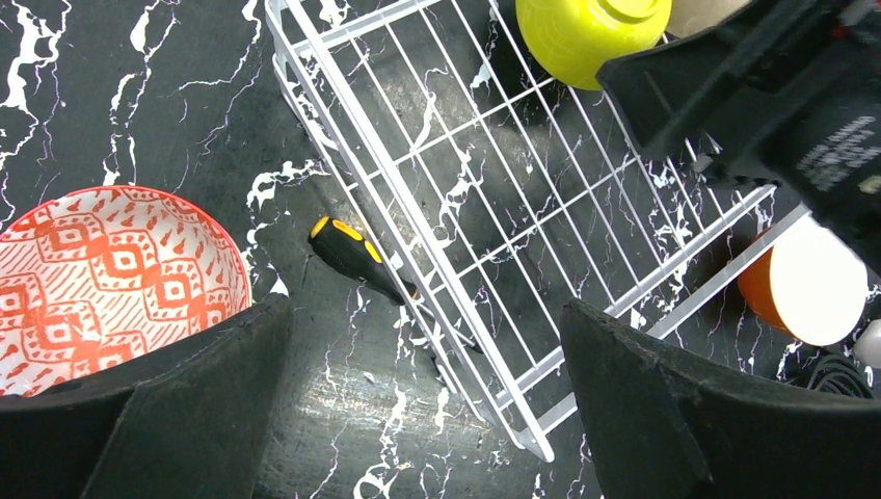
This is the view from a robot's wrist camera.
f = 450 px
Q: How long is the black-and-yellow tool handle in reality? Say it as you would aloud.
A: seven centimetres
Q: which is nearer, the red-patterned bowl or the dish rack
A: the red-patterned bowl
Q: Distance, the red-patterned bowl at 124,276 to the dish rack at 509,236? Say it as you would aloud.
A: twenty-six centimetres
